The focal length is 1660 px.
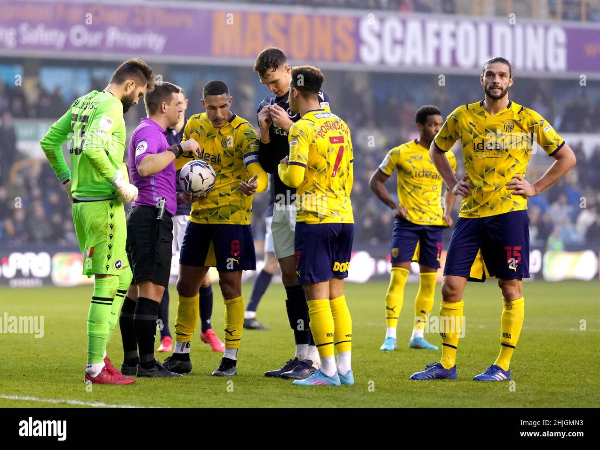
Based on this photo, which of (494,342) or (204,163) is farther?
(494,342)

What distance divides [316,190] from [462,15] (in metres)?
36.7

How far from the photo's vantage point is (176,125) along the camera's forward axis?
611 inches

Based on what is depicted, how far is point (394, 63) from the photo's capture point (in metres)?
44.9

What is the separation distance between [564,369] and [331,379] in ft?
8.98

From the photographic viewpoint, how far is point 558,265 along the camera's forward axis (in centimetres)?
4009

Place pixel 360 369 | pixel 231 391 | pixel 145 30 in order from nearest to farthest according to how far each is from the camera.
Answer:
1. pixel 231 391
2. pixel 360 369
3. pixel 145 30

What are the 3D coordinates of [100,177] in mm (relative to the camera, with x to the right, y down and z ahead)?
(-1332, -320, 11079)

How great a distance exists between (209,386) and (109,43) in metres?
30.2

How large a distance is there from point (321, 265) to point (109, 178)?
1517 mm

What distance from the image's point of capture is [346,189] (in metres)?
11.5

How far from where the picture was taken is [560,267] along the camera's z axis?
4006cm

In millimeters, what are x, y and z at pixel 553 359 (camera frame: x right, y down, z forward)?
(2205, 1168, 14397)

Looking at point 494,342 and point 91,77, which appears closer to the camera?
point 494,342

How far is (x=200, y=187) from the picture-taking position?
12024 millimetres

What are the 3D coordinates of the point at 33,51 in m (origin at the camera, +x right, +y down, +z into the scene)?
(-6.39, -4.17, 39.75)

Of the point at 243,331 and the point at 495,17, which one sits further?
the point at 495,17

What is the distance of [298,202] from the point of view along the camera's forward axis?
11297 mm

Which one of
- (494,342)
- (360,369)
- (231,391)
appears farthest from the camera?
(494,342)

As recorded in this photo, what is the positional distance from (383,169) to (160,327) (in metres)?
3.14

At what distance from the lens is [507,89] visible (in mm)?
12046

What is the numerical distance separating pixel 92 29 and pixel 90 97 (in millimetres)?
29311

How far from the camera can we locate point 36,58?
142ft
